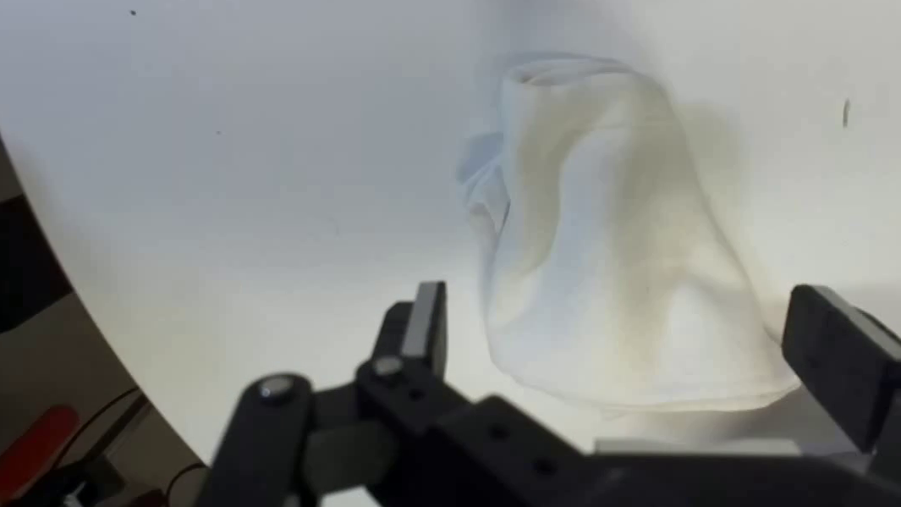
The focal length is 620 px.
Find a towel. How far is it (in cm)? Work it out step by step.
Position in the image: (626, 324)
Opposite edges: (507, 72), (663, 410)
Size in pixels = √((663 - 507)² + (410 - 72)²) = 372 px
Physical size ≈ 17.1 cm
Depth = focal length · physical size / size in pixels = 620 · 17.1 / 372 = 28.5 cm
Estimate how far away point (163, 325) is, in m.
0.319
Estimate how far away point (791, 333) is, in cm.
16.0
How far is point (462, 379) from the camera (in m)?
0.336
